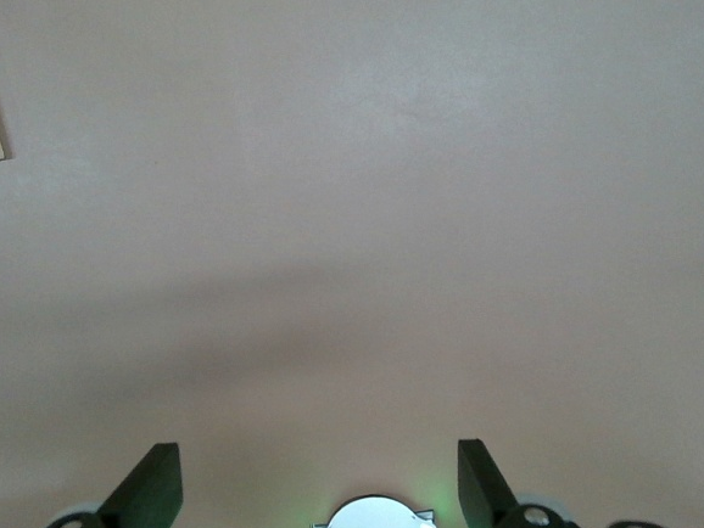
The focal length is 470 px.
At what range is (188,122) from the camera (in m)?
0.59

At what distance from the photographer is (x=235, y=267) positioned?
62.4cm

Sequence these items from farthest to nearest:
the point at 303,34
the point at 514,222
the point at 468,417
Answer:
the point at 468,417 > the point at 514,222 > the point at 303,34

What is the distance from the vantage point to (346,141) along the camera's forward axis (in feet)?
1.94

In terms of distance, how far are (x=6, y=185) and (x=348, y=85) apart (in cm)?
45.5

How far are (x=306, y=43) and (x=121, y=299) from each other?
16.17 inches

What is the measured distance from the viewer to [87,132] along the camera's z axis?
0.59m

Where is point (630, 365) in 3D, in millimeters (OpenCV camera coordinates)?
(391, 143, 653)

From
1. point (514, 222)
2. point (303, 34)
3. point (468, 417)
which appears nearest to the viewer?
point (303, 34)

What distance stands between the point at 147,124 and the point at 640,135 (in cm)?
61.6

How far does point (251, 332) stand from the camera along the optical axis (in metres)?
0.64

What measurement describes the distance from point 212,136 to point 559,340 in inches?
21.01

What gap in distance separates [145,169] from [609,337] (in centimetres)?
65.8

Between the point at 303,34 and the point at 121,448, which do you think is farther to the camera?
the point at 121,448

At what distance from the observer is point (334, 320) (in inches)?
25.18

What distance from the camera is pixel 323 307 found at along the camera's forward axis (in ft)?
2.09

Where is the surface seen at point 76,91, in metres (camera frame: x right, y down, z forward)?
(-0.339, -0.212, 0.579)

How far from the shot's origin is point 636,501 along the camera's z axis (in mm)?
698

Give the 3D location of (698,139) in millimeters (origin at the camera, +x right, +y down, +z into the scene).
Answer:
(437, -157, 591)

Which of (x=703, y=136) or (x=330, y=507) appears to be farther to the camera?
(x=330, y=507)

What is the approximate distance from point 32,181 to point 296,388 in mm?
438

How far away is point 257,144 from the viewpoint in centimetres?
59.2

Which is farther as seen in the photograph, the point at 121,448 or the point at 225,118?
the point at 121,448
